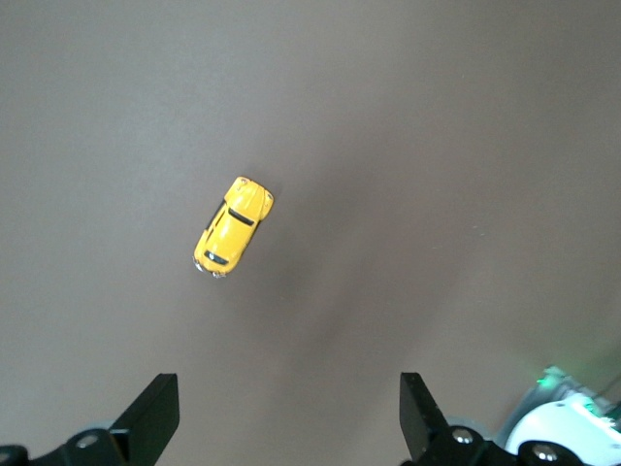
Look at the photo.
In the camera picture, the vertical way to aim at the car at <245, 208> is up.
Measured sideways from the fingers, the position of the car at <245, 208> is 61 mm left.
